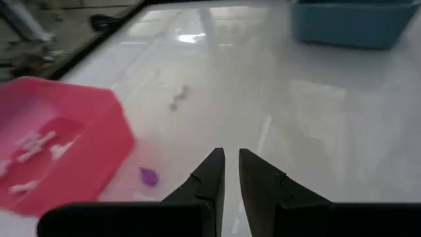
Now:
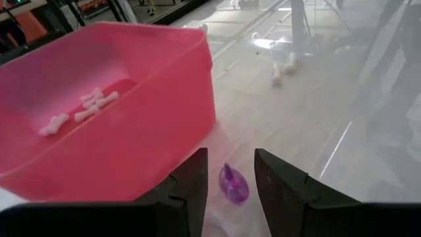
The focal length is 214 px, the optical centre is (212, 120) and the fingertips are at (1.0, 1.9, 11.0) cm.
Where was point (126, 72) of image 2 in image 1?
[57, 112]
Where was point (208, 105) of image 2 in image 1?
[127, 133]
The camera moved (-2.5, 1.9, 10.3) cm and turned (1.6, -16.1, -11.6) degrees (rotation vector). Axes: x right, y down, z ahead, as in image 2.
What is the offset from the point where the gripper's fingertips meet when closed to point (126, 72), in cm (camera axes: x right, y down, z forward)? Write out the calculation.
Match in image 1: (57, 112)
Lens distortion: small
With the camera's turn undone = (57, 112) rotated by (-1.6, 16.1, 11.6) degrees = (138, 98)
Shift in y = 98 - 72 = 26 px
Pixels from centre = 98 - 120 = -22 px
Depth = (focal length · move down - pixels from centre · move ahead) / shift = (214 · 1.9 - (-22) · 10.3) / 26 = (406.6 - (-226.6)) / 26 = 633.2 / 26 = 24.4 cm
Right of the camera ≈ -9.9 cm
Down from the camera ≈ -5.6 cm
Offset = (right, down, depth) - fingertips = (-9.9, -5.6, 24.4) - (1.0, 1.9, 11.0) = (-10.9, -7.5, 13.4) cm
Between the fingers? no
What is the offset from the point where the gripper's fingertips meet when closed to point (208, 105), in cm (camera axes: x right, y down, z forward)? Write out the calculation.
Match in image 1: (127, 133)
Lens distortion: small
With the camera's turn undone = (127, 133) rotated by (-1.6, 16.1, 11.6) degrees = (189, 128)
Shift in y = 128 - 105 = 23 px
Pixels from centre = 128 - 120 = 8 px
Depth = (focal length · move down - pixels from centre · move ahead) / shift = (214 · 1.9 - 8 · 10.3) / 23 = (406.6 - 82.4) / 23 = 324.2 / 23 = 14.1 cm
Right of the camera = (x - centre x) · depth / focal length = (208 - 212) · 14.1 / 214 = -0.3 cm
Down from the camera = (y - centre y) · depth / focal length = (105 - 120) · 14.1 / 214 = -1.0 cm
Offset = (right, down, depth) - fingertips = (-0.3, -1.0, 14.1) - (1.0, 1.9, 11.0) = (-1.3, -2.9, 3.1) cm
Between the fingers? no
